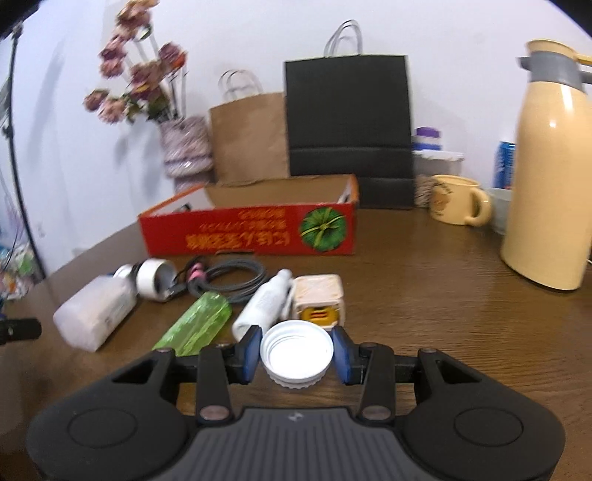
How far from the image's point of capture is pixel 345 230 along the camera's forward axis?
0.34 metres

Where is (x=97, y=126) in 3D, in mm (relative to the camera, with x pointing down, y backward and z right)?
(-531, -731, -754)

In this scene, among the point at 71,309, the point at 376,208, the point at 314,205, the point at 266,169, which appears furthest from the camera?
the point at 266,169

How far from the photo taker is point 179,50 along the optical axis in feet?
1.36

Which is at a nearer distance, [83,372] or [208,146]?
[83,372]

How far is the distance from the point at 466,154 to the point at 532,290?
45.6 cm

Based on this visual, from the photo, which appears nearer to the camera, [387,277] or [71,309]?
[71,309]

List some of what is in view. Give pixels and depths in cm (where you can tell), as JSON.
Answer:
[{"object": "charger cube", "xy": [320, 300], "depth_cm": 21.5}, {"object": "cream thermos", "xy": [551, 185]}, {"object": "white screw cap", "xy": [296, 353], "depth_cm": 12.5}, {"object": "red cardboard box", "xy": [255, 231], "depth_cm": 36.1}, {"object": "yellow mug", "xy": [457, 200], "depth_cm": 42.2}]

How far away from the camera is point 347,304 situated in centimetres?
26.2

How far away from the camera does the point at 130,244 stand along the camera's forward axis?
0.49 metres

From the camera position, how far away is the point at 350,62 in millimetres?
430

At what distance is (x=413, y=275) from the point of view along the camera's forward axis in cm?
29.9

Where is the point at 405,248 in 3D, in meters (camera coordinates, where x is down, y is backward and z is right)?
(-0.026, -0.364, 0.151)

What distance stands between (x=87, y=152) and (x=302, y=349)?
1.19 meters

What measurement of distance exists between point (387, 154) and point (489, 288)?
1.145ft

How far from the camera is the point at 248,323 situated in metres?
0.21

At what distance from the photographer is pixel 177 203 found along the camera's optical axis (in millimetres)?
484

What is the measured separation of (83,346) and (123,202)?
0.84 meters
